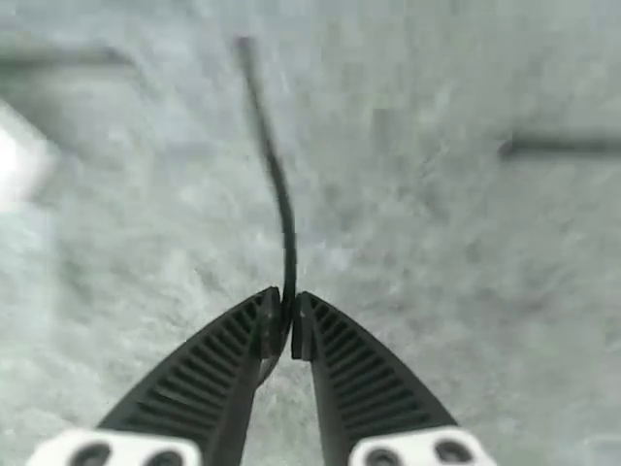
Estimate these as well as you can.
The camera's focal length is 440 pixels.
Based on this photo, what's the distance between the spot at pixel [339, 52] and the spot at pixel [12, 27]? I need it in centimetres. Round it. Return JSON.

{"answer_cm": 11}

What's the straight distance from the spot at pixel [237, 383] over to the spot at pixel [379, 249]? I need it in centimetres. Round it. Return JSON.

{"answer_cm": 8}

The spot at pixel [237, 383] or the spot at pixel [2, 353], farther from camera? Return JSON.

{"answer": "spot at pixel [2, 353]"}

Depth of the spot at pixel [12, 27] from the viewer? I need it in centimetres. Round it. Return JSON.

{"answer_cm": 14}

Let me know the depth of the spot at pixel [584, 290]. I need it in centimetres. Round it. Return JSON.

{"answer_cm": 16}

